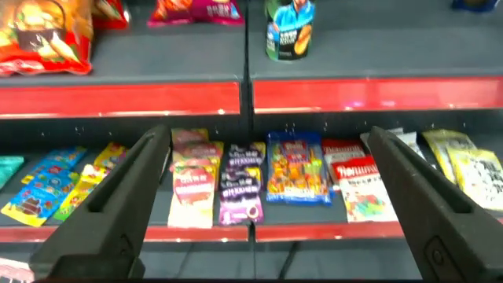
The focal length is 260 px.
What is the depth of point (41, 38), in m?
0.334
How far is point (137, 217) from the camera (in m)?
0.092
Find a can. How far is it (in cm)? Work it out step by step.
Position in the image: (288, 12)
Edges: (267, 30), (312, 30)
Size in pixels = 312 - 267 = 45 px
Real size: about 5.8 cm
Depth = focal length * real size / size in pixels = 260 * 5.8 / 45 = 33.5 cm
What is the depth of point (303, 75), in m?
0.320
